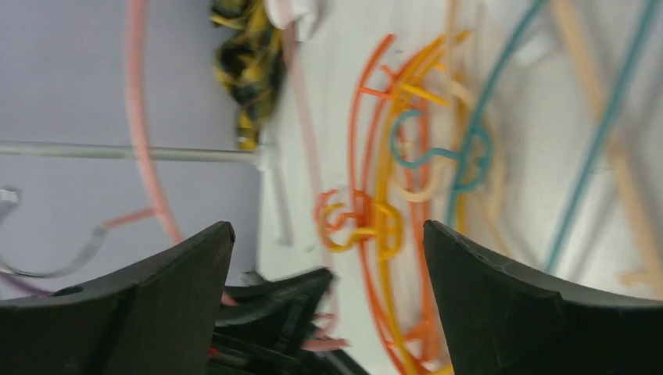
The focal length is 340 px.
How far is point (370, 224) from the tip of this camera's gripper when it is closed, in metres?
0.28

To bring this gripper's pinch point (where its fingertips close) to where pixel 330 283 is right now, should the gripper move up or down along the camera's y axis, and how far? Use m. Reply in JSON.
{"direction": "down", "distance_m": 0.069}

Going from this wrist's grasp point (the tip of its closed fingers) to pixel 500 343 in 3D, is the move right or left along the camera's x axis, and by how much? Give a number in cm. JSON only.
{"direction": "right", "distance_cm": 4.4}

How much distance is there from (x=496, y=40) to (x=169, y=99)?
0.61m

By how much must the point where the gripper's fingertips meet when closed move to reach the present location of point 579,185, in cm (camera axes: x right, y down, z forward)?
(19.0, -1.9, 10.3)

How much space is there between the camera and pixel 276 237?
2.104ft

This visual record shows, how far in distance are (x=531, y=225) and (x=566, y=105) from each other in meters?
0.10

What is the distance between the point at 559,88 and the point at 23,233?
0.80 meters

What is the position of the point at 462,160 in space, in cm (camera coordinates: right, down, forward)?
(11.8, -2.5, 30.0)

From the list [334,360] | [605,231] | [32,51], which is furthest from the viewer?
[32,51]

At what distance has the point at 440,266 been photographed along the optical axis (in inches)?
5.01

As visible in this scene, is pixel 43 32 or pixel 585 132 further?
pixel 43 32

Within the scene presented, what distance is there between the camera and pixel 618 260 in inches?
9.30

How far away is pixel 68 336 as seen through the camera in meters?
0.06

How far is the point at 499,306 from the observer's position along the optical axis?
0.08 meters

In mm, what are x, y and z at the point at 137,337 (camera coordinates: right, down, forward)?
(-44, 34, 77)

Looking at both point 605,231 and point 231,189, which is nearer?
point 605,231

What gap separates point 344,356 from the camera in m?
0.51

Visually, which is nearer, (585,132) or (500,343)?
(500,343)

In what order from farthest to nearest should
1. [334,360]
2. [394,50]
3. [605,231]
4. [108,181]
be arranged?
[108,181] → [334,360] → [394,50] → [605,231]

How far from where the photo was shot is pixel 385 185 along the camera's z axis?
1.238ft

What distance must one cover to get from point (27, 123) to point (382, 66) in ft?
1.96

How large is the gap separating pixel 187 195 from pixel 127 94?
23.0cm

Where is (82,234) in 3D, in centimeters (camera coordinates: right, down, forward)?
(-47.0, 8.8, 63.7)

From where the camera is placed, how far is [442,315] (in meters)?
0.13

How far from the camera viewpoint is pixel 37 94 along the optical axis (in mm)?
567

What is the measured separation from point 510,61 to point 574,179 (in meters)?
0.12
